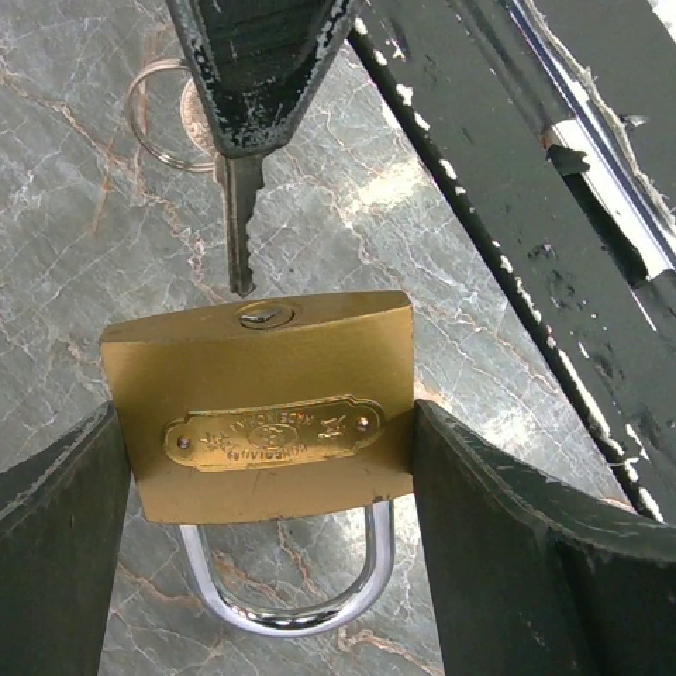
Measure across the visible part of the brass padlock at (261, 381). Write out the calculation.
Actual span: about 5.1 cm
Opposite edges: (253, 301), (275, 517)
Span in pixels = sqrt((275 - 253)^2 + (517 - 301)^2) = 217 px
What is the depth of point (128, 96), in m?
0.22
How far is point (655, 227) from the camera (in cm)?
23.0
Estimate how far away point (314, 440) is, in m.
0.13
